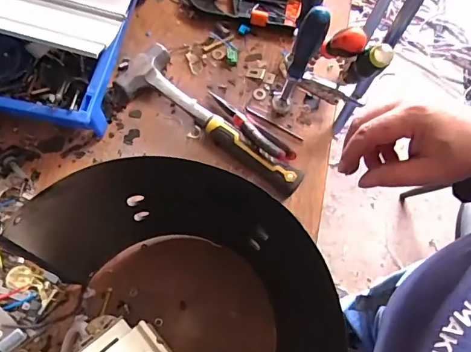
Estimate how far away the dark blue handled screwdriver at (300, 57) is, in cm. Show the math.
Edges: (319, 0), (284, 115)
Actual span across the line of sight ≈ 15.8 cm
Span in pixels = √((319 − 284)² + (115 − 0)²) = 120 px
Focal length ≈ 440 px
Distance = focal length × actual span ÷ span in pixels = 440 × 15.8 ÷ 120 = 57.9 cm
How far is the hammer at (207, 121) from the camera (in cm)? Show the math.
Edges: (133, 58), (288, 196)
Actual span across the line of sight ≈ 29.0 cm
Span in pixels = √((288 − 133)² + (196 − 58)²) = 208 px
Distance = focal length × actual span ÷ span in pixels = 440 × 29.0 ÷ 208 = 61.3 cm
